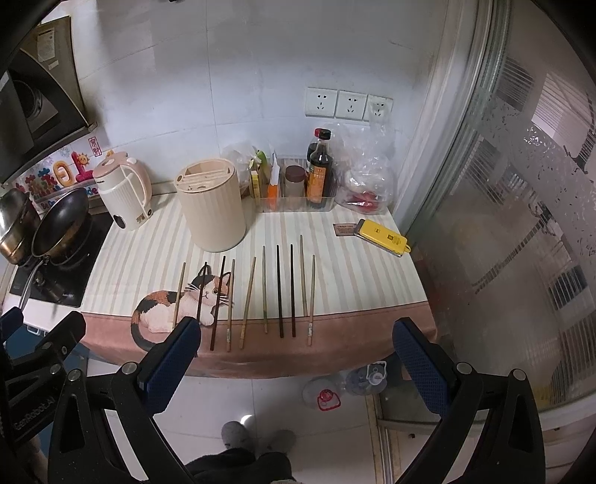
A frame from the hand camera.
Input: Work out how far the plastic bag at x=367, y=179 is from the camera's viewpoint. Give it in cm. Return JSON.
Output: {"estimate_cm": 61.3}
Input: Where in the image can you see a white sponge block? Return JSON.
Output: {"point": null}
Input: What depth would a depth sensor at the camera report for the cream ribbed utensil holder? Give it in cm. Return JSON.
Output: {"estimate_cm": 46.8}
Input: Estimate the camera's range to the spot at x=205, y=365. Give it in cm. Return JSON.
Output: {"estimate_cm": 46.4}
Input: depth from camera for the spot at x=186, y=209
Give it in cm. Return JSON.
Output: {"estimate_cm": 47.9}
Input: The striped cat-print cloth at x=354, y=272 or the spot at x=152, y=206: which one is nearer the camera? Return JSON.
Output: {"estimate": "striped cat-print cloth at x=354, y=272"}
